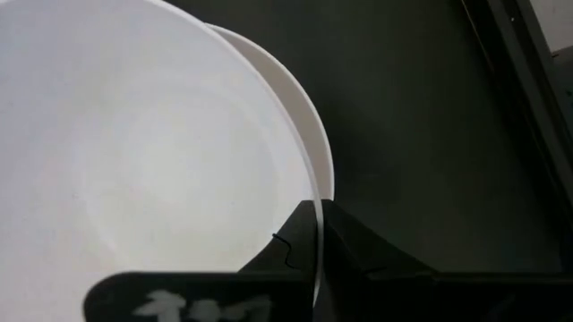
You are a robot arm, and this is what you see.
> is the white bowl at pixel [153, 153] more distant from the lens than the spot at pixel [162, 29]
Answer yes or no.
Yes.
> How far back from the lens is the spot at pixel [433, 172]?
About 20.6 cm from the camera.
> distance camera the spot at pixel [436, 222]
It's 21.1 cm away.
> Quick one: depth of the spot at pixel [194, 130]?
Close to 13.8 cm.
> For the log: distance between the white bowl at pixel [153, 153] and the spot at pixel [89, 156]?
Roughly 3.4 cm in a straight line.
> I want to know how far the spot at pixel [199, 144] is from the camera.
Around 14.0 cm.
